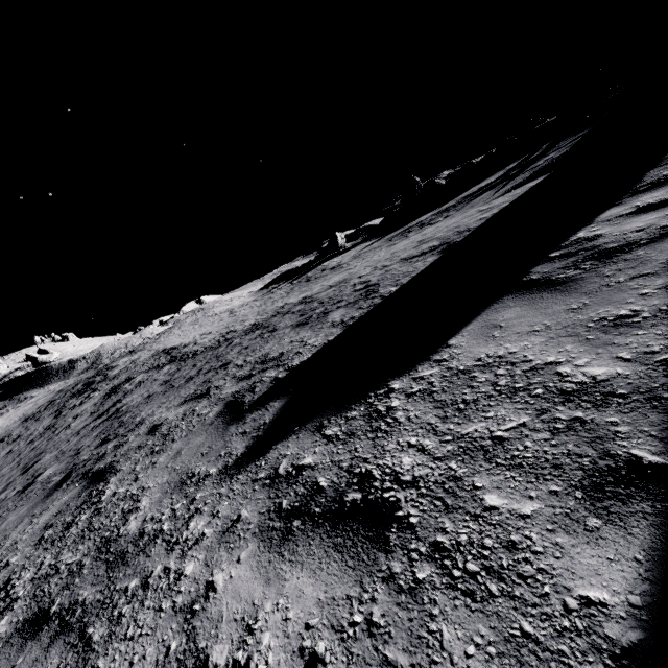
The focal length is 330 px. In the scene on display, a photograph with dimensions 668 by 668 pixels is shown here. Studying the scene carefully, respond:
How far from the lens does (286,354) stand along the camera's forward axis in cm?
652

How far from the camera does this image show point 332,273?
2338 centimetres

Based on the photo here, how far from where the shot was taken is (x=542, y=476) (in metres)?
1.60

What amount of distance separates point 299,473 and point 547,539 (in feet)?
5.72

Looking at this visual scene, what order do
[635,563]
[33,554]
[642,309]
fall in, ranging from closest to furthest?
[635,563]
[642,309]
[33,554]

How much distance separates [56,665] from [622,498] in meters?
3.29

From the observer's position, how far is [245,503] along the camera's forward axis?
104 inches

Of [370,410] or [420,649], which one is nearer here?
[420,649]

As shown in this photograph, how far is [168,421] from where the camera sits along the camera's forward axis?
6.34m

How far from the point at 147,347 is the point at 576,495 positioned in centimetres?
3654

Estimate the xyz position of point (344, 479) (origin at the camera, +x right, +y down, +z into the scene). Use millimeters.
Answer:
(75, 1003, 2301)

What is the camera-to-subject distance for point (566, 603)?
3.76 ft

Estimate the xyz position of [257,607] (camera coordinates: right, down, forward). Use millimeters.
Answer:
(-399, 1426, 1738)

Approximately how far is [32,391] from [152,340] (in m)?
26.1

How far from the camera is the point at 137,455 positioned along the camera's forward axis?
5.31m

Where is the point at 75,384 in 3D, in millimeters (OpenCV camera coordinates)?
(-22659, 4440, 29297)

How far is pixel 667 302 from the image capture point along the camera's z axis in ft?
7.46

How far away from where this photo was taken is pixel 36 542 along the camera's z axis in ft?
13.5

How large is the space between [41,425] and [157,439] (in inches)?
780

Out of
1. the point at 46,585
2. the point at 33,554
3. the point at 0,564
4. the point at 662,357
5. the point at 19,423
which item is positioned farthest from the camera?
the point at 19,423

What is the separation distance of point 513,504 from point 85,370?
189 ft

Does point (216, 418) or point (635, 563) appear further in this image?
point (216, 418)

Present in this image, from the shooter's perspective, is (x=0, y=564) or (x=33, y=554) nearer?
(x=33, y=554)
